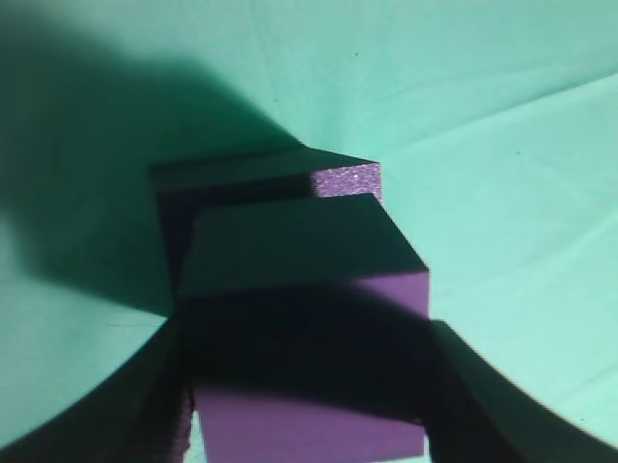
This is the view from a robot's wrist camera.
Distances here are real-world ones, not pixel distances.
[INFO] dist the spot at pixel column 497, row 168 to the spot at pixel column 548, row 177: 0.044 m
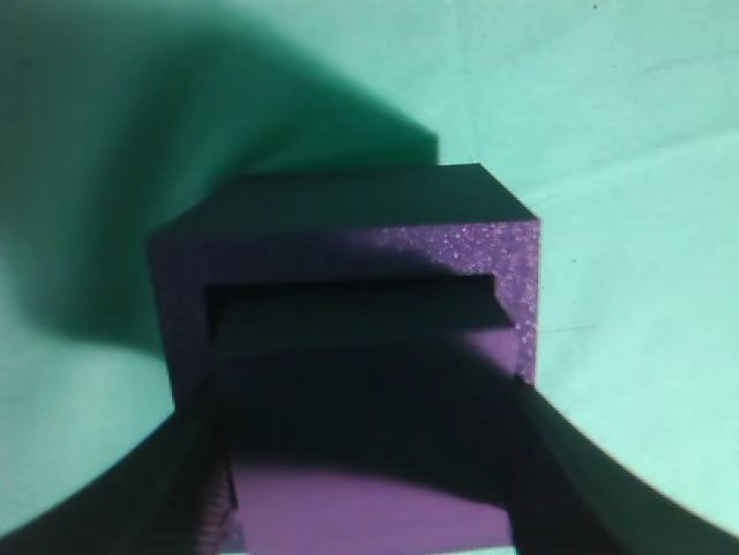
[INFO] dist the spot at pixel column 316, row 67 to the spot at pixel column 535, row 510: 0.153 m
